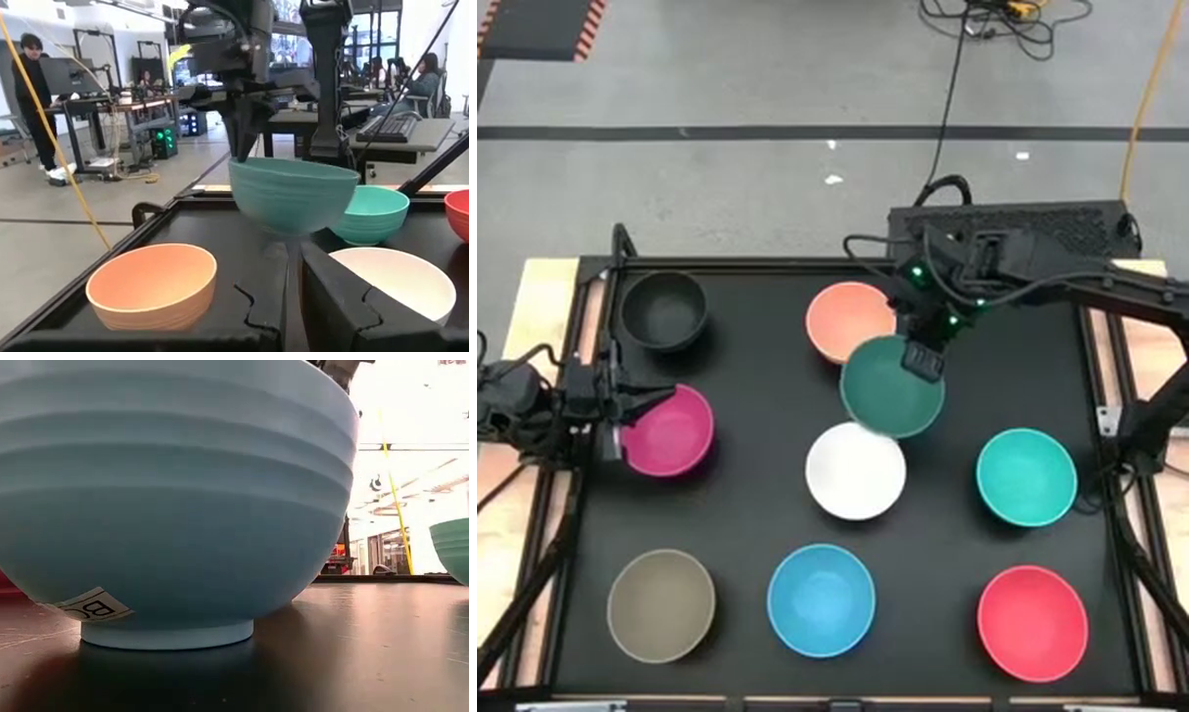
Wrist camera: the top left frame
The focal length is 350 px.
Query: Measure how far the dark green bowl @ (296, 195) is from the gripper's fingertips. A rough figure will do. Use a full sentence.
Result: The gap from the gripper tips to the dark green bowl @ (296, 195) is around 23 centimetres.
